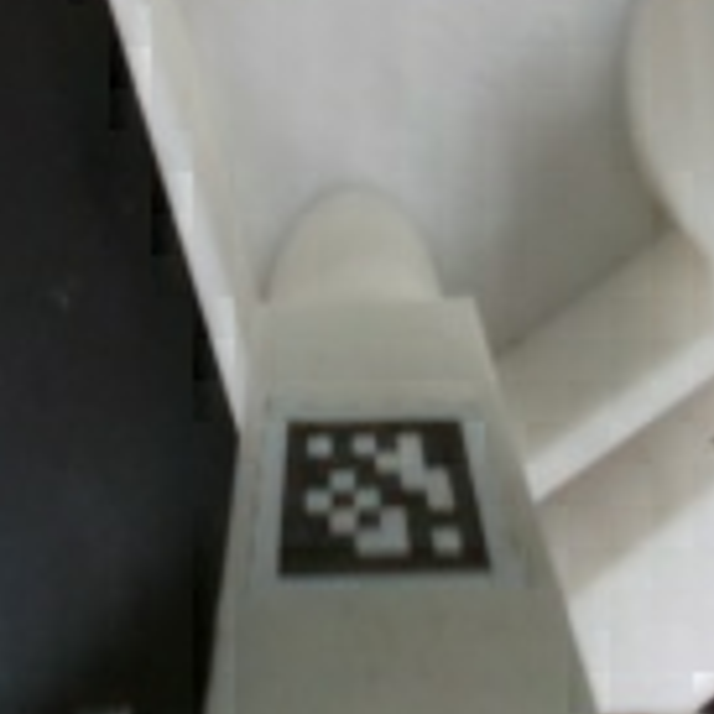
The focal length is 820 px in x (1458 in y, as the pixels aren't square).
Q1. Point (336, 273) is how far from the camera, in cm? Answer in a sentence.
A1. Point (336, 273) has a depth from the camera of 12.7 centimeters.

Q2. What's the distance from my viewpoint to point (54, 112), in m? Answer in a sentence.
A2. In this image, the depth of point (54, 112) is roughly 0.139 meters.

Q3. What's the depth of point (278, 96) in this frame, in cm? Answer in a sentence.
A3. From the viewpoint of this photo, point (278, 96) is 13.9 centimeters away.

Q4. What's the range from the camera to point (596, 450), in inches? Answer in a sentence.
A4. From the viewpoint of this photo, point (596, 450) is 5.0 inches away.

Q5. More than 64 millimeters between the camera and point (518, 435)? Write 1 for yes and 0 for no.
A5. 1

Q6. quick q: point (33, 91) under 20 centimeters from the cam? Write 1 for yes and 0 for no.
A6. 1

